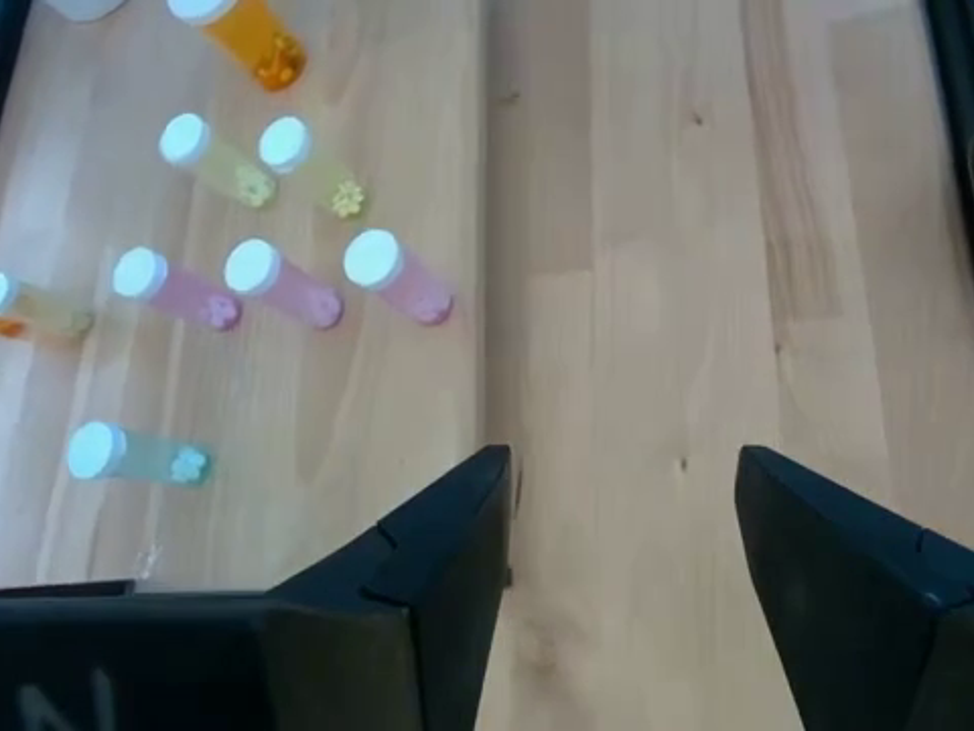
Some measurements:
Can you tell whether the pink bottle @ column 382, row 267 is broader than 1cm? yes
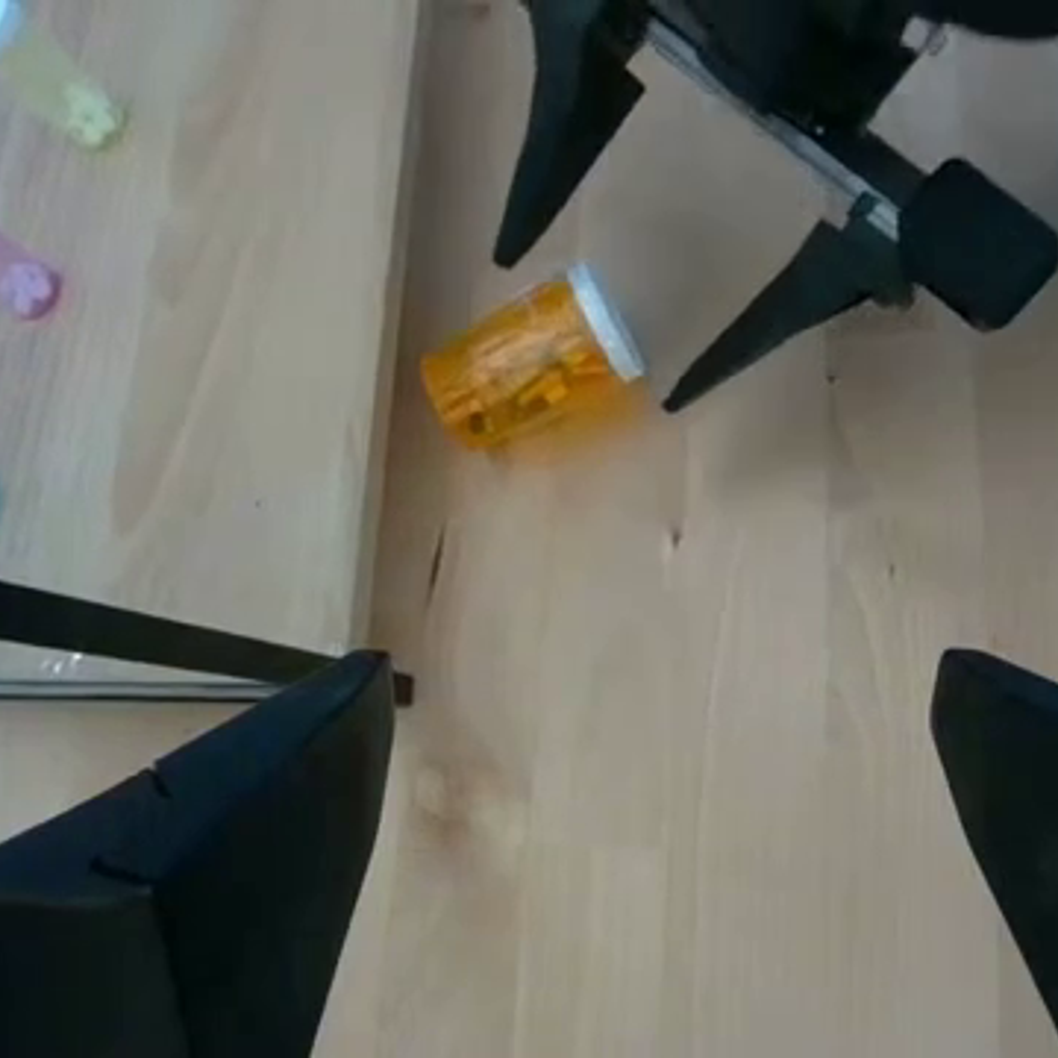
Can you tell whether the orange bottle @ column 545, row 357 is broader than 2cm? yes
